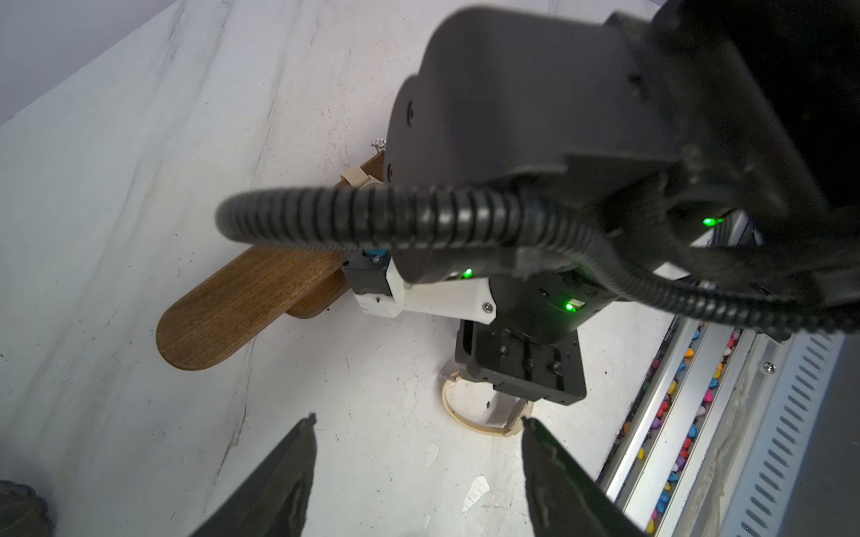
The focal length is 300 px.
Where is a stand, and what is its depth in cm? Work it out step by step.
Location: (242, 307)
Opposite edges: (230, 262), (263, 328)
Size in the image = √((263 − 230)² + (328 − 262)²) = 74 px
Real size ≈ 5.0 cm
Distance = focal length × real size / size in the image = 300 × 5.0 / 74 = 20.3 cm
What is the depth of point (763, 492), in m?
0.264
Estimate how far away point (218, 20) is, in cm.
39.9
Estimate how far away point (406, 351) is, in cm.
28.8
